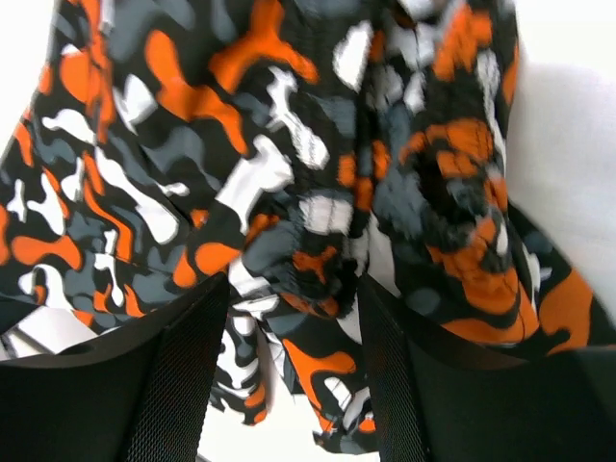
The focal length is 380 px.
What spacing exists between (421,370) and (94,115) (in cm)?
20.5

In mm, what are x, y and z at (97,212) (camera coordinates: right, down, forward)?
(-133, -16, 235)

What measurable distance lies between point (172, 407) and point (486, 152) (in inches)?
4.35

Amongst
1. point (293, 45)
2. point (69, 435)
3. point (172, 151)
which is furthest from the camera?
point (172, 151)

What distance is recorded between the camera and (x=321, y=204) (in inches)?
5.54

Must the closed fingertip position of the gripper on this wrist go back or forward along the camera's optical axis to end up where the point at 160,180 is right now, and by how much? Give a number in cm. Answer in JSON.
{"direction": "forward", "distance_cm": 2.7}

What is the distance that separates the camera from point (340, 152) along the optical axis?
13.3 cm

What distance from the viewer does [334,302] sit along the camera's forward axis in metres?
0.158

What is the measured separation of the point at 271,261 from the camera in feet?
0.536

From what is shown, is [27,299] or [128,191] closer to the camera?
[128,191]

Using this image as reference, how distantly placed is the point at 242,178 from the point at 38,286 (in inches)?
9.69

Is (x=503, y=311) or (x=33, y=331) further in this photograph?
(x=33, y=331)

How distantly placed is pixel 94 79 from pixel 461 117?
184 mm

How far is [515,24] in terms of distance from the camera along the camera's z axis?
0.409 feet

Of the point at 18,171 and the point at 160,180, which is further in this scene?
the point at 18,171

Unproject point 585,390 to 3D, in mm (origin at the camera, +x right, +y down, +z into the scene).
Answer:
(24, 13, 32)

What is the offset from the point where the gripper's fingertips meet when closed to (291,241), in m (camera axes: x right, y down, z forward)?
(-0.001, -0.015, 0.005)

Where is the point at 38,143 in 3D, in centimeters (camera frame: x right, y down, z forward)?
(-18.2, -6.4, 25.1)

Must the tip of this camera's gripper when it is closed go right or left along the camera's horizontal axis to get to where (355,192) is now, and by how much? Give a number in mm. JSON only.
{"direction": "right", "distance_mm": 24}

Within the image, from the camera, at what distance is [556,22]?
0.123m

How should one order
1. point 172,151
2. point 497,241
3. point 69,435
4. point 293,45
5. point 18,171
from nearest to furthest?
point 69,435, point 497,241, point 293,45, point 172,151, point 18,171

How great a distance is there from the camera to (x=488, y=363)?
0.211 ft

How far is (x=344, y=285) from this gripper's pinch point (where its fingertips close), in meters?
0.023

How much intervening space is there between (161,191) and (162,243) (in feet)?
0.151

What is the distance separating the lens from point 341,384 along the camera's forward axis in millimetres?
185

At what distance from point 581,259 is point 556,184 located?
0.033 metres

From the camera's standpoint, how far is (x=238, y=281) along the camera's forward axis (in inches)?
7.31
